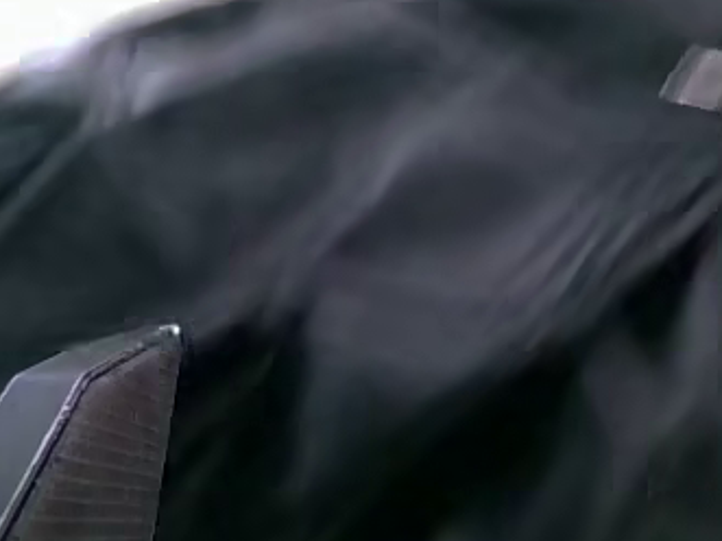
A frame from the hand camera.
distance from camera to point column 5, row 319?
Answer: 4.9 in
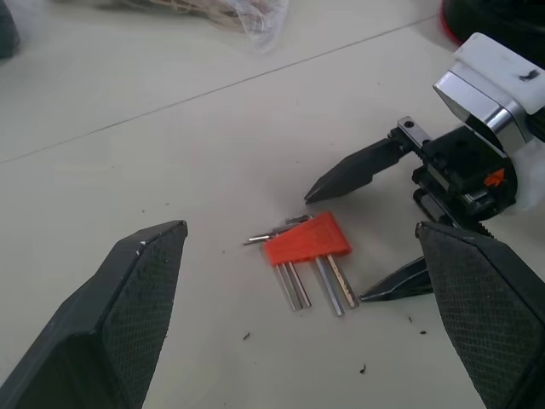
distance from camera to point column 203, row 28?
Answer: 14.9 in
